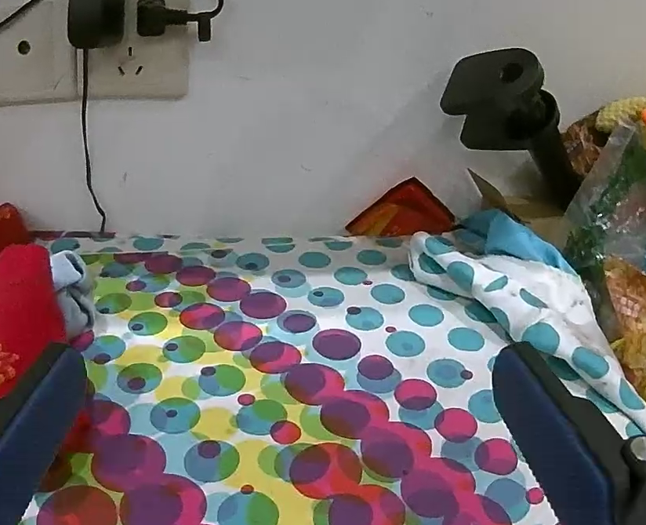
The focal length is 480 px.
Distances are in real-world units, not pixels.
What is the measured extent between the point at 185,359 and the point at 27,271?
100 mm

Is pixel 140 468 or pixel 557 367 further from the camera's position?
pixel 557 367

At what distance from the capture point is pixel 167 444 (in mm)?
206

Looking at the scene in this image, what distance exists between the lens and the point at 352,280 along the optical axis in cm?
35.1

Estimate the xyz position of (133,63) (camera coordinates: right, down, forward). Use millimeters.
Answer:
(-138, -143, 312)

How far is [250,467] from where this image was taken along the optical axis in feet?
0.66

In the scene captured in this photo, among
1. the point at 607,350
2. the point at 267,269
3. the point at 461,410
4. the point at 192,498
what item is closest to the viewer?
the point at 192,498

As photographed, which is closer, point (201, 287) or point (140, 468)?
point (140, 468)

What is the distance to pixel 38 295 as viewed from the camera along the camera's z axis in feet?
0.66

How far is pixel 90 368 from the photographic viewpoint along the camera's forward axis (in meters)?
0.24

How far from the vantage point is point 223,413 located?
229 mm

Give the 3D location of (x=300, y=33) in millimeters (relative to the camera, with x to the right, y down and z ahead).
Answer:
(-15, -168, 328)

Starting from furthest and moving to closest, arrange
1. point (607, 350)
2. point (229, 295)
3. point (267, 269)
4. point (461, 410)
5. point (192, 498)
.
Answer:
1. point (267, 269)
2. point (229, 295)
3. point (607, 350)
4. point (461, 410)
5. point (192, 498)

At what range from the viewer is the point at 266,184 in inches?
15.04

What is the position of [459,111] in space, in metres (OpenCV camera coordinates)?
(0.101, -0.107, 0.330)

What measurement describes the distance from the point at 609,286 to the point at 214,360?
0.24 metres

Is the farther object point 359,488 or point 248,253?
point 248,253

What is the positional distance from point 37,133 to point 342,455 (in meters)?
0.32

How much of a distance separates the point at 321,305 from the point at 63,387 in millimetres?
230

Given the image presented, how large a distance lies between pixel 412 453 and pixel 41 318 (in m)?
0.18

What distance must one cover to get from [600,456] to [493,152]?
1.236 feet

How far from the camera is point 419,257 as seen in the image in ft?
1.15

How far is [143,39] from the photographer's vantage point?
30.4 cm
